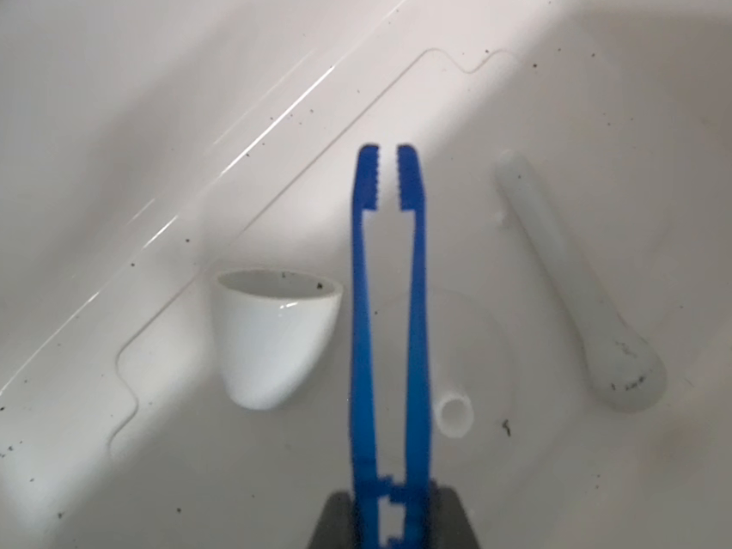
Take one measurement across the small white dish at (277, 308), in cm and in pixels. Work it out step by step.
Real size ≈ 3.7 cm
Edge pixels: (216, 338), (329, 338)
Size in pixels = 329 − 216 = 113 px
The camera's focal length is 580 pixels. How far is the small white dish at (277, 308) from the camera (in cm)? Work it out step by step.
Depth = focal length × real size / size in pixels = 580 × 3.7 / 113 = 19.0 cm
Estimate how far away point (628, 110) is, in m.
0.24
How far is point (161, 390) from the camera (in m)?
0.22
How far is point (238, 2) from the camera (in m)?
0.17
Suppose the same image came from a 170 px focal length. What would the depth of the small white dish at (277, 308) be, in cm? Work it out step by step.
Depth = focal length × real size / size in pixels = 170 × 3.7 / 113 = 5.6 cm
